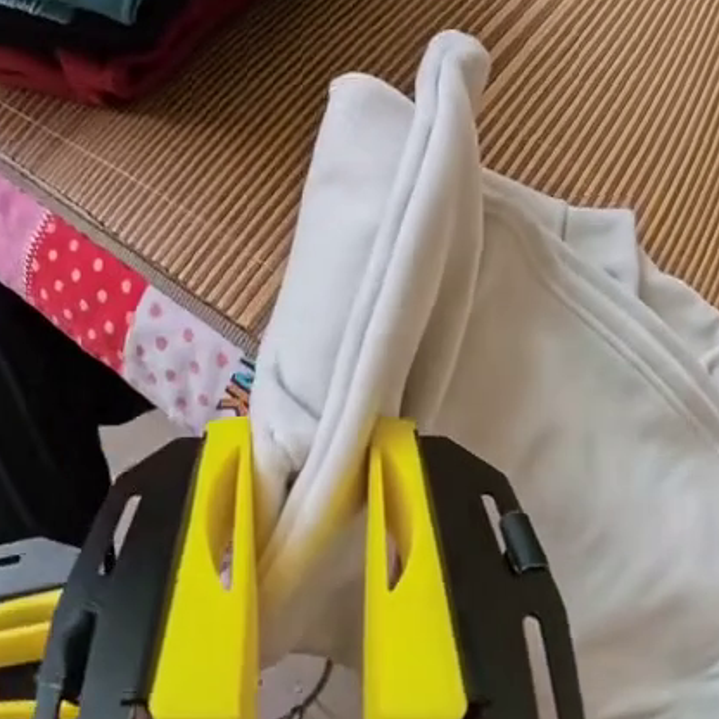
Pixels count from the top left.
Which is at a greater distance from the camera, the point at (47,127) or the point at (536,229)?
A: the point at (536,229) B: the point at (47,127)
B: the point at (47,127)

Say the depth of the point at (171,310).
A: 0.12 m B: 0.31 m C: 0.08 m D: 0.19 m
B: 0.31 m

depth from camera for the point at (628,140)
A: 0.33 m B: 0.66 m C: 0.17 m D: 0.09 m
A: 0.33 m

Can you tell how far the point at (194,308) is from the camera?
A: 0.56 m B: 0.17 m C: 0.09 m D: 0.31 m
D: 0.31 m

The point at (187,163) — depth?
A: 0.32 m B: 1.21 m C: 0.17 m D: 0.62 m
A: 0.32 m

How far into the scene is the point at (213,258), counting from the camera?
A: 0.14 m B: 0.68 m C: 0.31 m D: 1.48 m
C: 0.31 m

